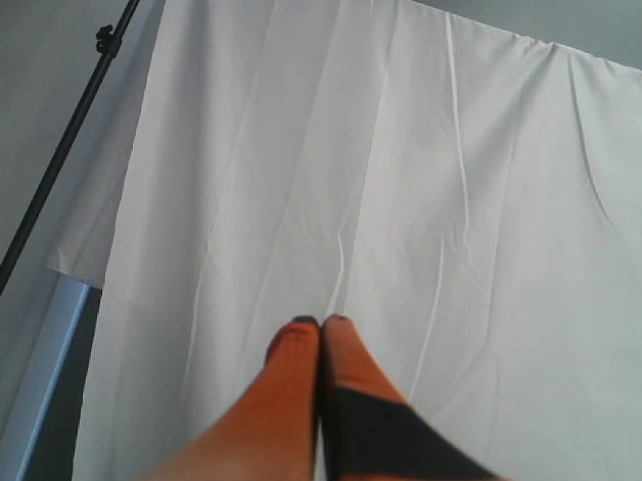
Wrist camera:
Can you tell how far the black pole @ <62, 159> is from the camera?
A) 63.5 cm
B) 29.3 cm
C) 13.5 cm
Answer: A
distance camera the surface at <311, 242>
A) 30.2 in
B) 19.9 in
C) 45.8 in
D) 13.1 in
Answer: A
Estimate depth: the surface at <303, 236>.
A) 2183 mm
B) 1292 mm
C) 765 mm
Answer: C
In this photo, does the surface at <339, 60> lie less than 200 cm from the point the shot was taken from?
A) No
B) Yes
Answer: B
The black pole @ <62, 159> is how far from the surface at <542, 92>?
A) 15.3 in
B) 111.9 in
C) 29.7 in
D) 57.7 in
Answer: C
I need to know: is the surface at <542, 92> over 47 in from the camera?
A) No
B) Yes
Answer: A
